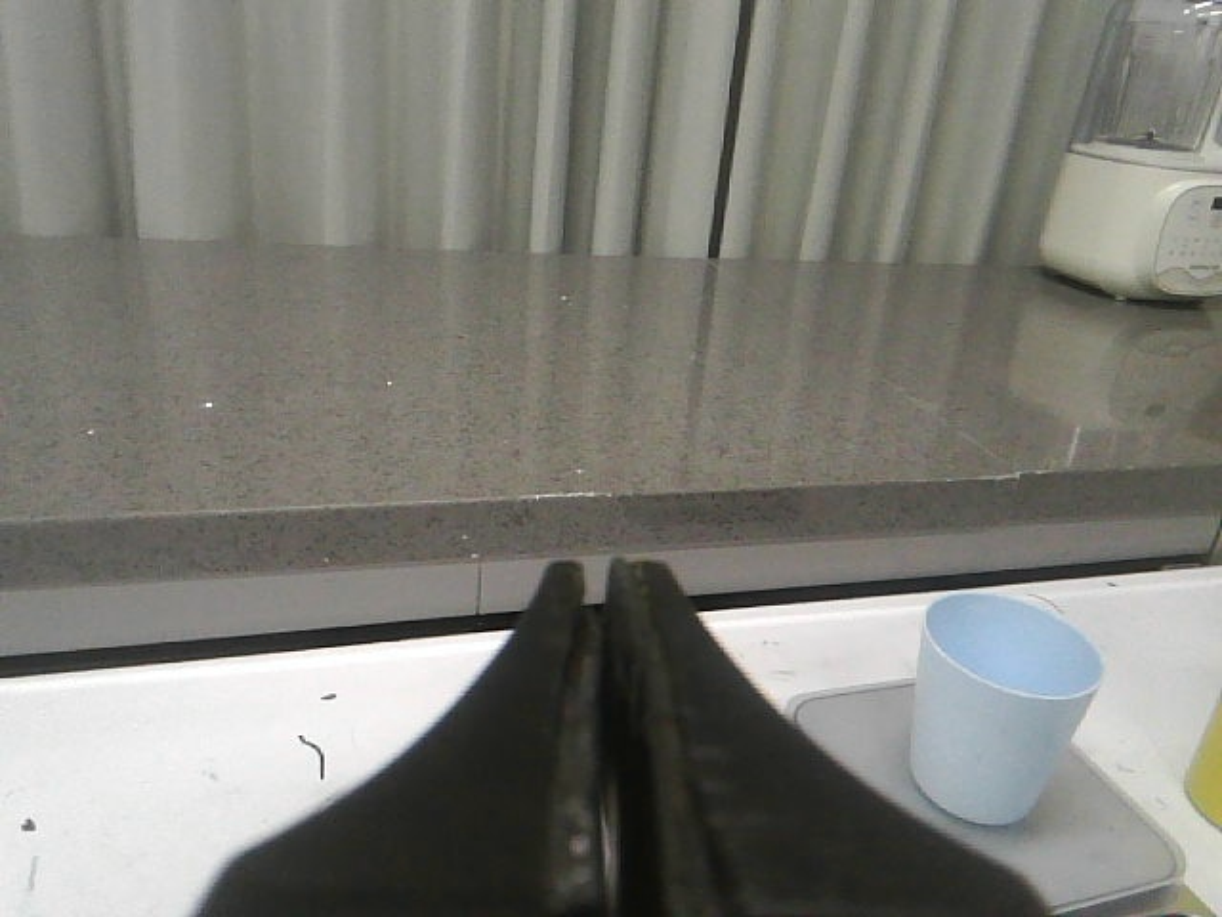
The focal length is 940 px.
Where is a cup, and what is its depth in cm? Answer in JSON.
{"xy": [1003, 698], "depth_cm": 38.6}
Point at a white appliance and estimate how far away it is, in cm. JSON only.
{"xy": [1146, 172], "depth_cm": 111.2}
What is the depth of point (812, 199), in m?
1.218
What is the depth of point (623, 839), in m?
0.093
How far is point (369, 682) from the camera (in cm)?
53.6
